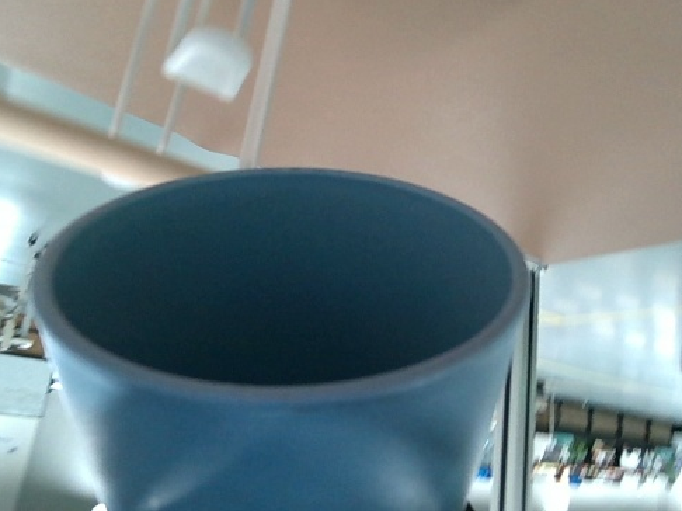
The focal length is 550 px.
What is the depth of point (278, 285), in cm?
13.0
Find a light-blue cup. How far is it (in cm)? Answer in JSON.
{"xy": [284, 392], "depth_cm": 6.9}
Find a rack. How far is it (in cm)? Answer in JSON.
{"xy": [228, 11], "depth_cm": 33.0}
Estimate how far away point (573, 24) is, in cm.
31.0
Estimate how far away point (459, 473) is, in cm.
9.1
